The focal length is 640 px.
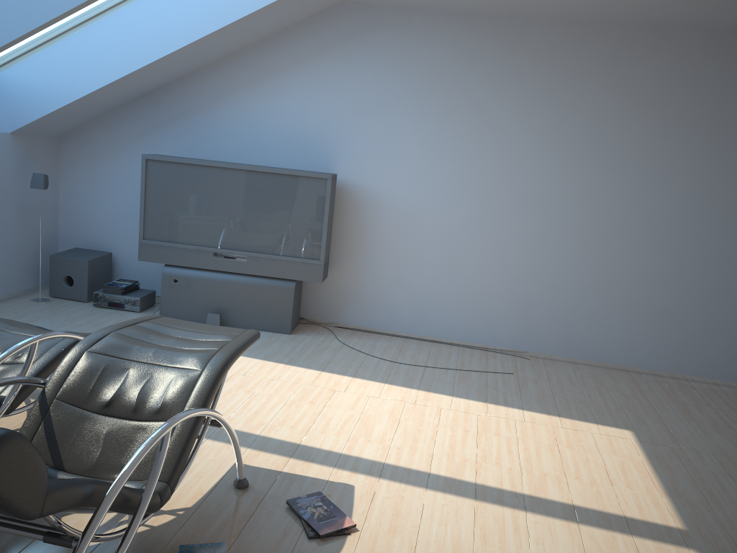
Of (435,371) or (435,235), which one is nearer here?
(435,371)

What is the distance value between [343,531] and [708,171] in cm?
433

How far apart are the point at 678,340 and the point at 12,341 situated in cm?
508

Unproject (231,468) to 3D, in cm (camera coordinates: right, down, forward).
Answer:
(-71, 99, 329)

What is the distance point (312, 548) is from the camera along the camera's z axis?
2.70 meters

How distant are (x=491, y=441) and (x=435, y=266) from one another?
7.25 feet

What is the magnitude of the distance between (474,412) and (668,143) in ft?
9.37

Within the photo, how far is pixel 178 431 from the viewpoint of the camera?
253cm

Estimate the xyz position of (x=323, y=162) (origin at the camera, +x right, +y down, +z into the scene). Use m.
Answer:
(-0.41, -1.05, 5.86)

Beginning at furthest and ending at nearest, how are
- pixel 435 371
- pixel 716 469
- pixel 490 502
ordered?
1. pixel 435 371
2. pixel 716 469
3. pixel 490 502

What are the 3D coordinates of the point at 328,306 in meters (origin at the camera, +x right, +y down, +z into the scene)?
(-0.38, 0.29, 6.09)

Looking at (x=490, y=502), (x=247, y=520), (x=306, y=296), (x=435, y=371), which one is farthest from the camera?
(x=306, y=296)

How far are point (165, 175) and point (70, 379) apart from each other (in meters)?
3.22

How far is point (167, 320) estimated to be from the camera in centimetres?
337

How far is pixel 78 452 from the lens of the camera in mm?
2520

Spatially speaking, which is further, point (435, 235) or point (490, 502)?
point (435, 235)

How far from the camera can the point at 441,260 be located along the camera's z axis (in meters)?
5.82

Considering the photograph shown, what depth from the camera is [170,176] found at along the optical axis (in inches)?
221

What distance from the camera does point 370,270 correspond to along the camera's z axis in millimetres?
5957

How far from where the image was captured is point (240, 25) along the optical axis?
5239 millimetres

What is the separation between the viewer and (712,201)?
17.5 feet

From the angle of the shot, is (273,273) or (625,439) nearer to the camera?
(625,439)

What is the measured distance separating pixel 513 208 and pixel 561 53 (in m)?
1.34
